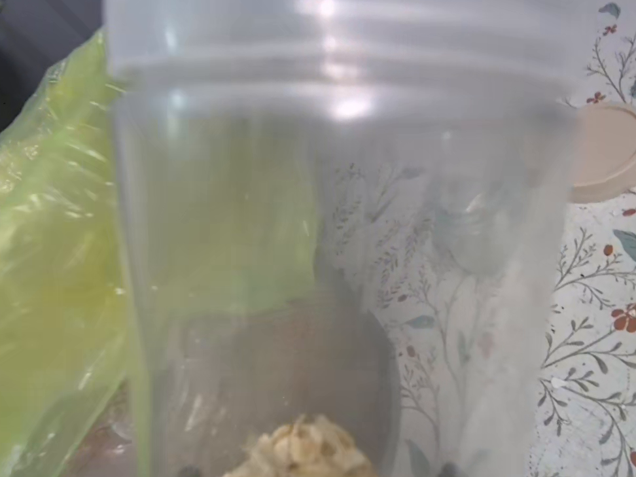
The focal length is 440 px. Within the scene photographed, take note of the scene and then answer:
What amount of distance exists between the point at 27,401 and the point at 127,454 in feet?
0.168

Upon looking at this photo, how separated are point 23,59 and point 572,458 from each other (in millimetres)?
591

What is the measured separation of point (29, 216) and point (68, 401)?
2.29 inches

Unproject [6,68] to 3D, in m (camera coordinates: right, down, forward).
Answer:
(-0.327, -0.167, 0.460)

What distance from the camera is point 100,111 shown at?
0.498ft

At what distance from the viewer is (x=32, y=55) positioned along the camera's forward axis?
18.68 inches

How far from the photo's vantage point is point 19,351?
13.2cm

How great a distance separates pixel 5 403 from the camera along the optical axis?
133 mm

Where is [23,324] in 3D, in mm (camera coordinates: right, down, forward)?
(-88, 24, 132)

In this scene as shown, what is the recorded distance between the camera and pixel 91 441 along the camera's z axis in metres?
0.165

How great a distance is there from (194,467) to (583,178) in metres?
0.350

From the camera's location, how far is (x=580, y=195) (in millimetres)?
335

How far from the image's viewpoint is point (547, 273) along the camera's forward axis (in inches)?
10.63

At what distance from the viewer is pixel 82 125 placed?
14.8 centimetres

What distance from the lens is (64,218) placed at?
13.8cm

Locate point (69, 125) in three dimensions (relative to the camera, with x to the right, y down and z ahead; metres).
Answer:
(-0.083, -0.035, 0.147)
